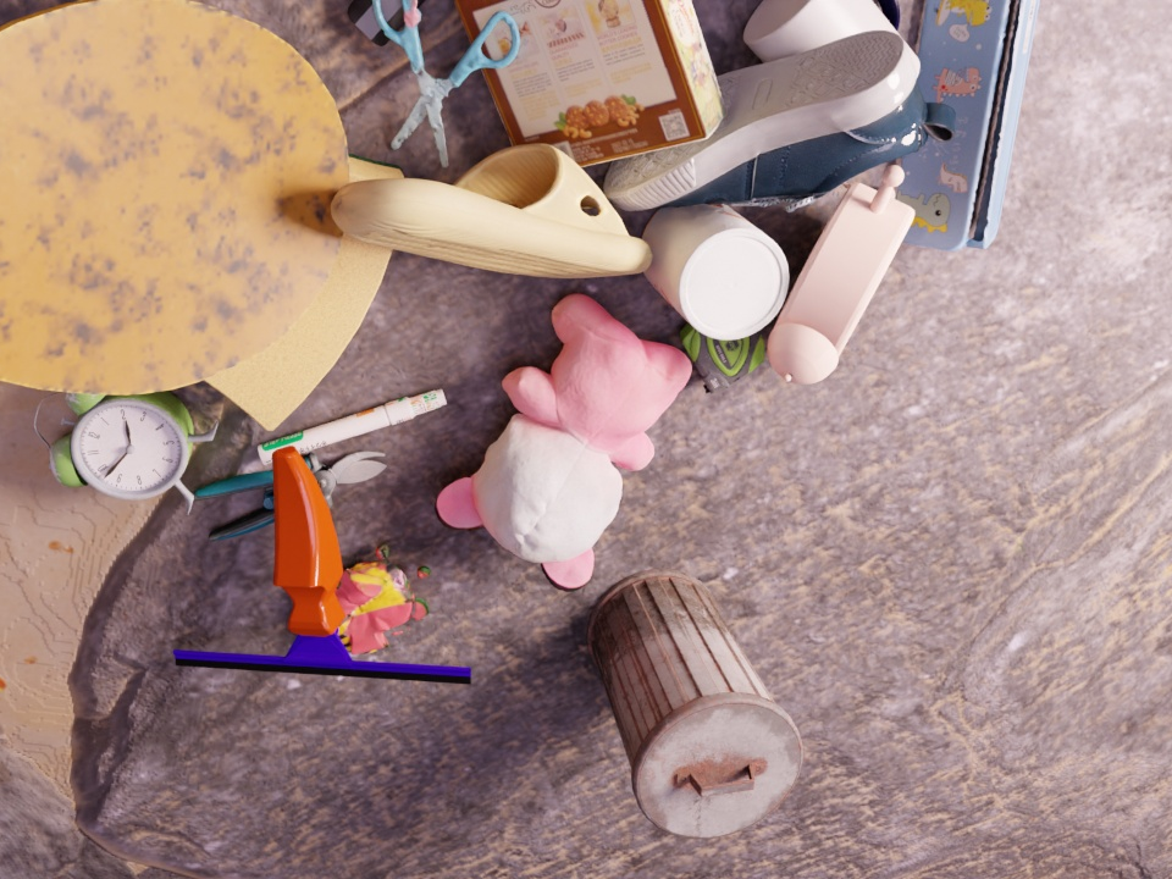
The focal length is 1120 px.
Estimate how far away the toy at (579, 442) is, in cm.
86.2
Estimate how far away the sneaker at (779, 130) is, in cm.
76.3
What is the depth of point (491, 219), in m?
0.693
